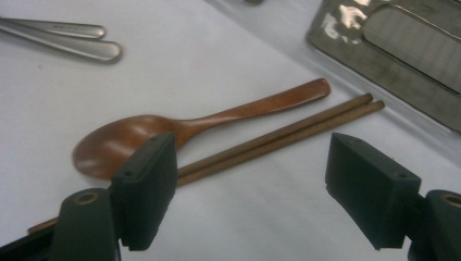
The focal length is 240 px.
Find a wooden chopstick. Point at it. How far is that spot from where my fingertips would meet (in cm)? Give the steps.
Where the fingertips would meet: pixel (248, 144), depth ≈ 11.2 cm
Wooden chopstick: pixel (354, 109), depth ≈ 17.7 cm
Ahead = object depth - fingertip depth = 17.7 - 11.2 = 6.5 cm
Right of the fingertips ≈ 8.5 cm
Down from the fingertips ≈ -2.3 cm
Total distance = sqrt(ahead^2 + right^2 + down^2) = sqrt(6.5^2 + 8.5^2 + (-2.3)^2) = 10.9 cm
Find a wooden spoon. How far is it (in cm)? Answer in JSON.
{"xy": [102, 150], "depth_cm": 14.4}
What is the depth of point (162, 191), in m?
0.080
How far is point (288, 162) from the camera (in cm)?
16.8
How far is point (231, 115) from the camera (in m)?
0.166
